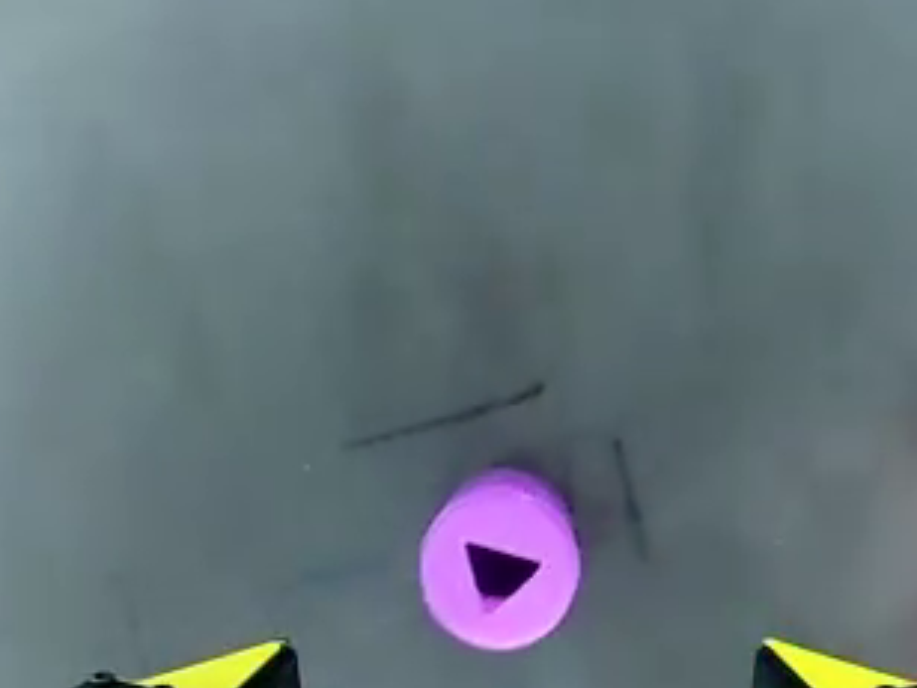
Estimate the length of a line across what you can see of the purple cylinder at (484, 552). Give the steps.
Physical size ≈ 3.0 cm
Endpoints: (430, 525), (574, 597)
Apparent size = sqrt((574 - 430)^2 + (597 - 525)^2) = 161 px
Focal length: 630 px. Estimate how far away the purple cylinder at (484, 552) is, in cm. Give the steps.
Depth = focal length * physical size / apparent size = 630 * 3.0 / 161 = 11.7 cm
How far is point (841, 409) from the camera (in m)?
0.171
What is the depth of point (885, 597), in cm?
16.9
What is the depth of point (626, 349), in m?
0.169
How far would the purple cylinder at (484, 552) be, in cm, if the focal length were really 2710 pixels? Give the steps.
Depth = focal length * physical size / apparent size = 2710 * 3.0 / 161 = 50.5 cm
